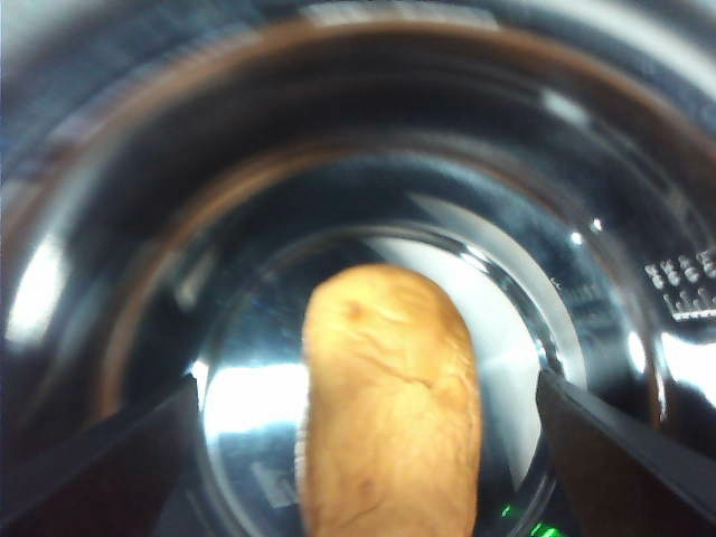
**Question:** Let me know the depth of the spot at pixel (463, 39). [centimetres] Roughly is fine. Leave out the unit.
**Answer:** 13

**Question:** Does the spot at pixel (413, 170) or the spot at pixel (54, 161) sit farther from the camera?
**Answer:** spot at pixel (413, 170)

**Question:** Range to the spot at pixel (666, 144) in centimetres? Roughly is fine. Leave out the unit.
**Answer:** 12

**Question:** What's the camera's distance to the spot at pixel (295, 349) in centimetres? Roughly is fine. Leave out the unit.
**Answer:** 19

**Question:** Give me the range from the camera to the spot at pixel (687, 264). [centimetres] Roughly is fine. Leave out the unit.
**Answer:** 13

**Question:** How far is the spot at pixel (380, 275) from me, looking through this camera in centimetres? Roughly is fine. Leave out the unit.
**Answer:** 14

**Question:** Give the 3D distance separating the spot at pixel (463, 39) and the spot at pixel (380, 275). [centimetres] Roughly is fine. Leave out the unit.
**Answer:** 7

